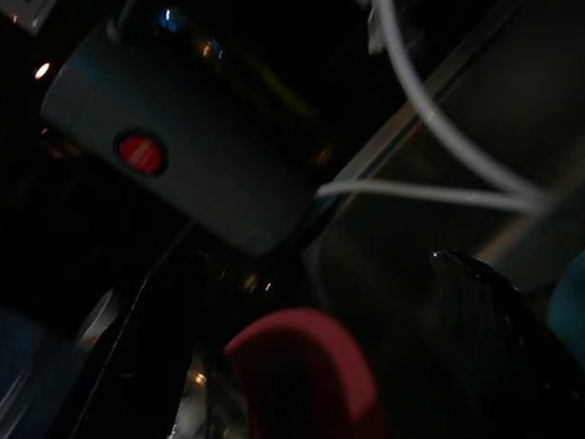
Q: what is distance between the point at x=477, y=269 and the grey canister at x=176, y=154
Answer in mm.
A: 302 mm.
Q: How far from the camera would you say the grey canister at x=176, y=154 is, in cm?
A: 34.4 cm.
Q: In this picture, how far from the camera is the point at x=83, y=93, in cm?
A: 31.2 cm.
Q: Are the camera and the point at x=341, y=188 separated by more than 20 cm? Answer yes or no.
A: Yes.
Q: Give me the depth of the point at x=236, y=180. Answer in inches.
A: 14.4 in.
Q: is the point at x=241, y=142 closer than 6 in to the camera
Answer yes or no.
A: No.
